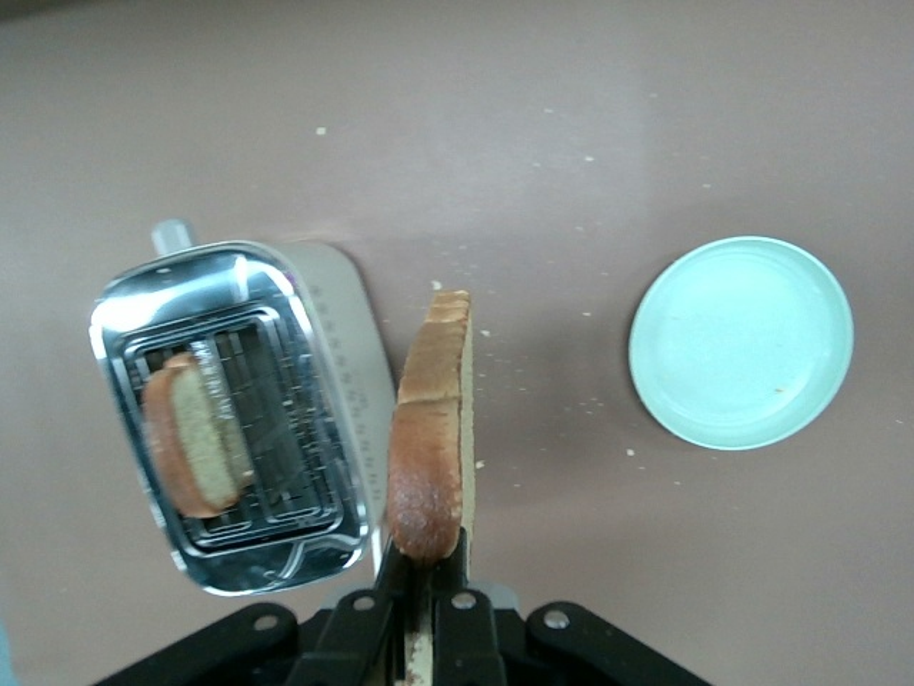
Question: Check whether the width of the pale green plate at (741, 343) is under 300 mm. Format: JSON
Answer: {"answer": true}

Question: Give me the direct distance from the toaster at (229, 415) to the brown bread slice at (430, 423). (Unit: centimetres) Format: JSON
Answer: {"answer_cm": 27.3}

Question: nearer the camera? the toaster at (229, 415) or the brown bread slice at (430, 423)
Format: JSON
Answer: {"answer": "brown bread slice"}

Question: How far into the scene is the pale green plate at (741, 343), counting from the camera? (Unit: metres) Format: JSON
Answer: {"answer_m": 0.519}

